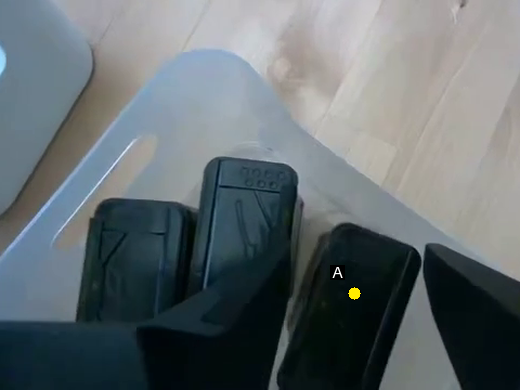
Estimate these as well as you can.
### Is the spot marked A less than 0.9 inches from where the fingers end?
yes

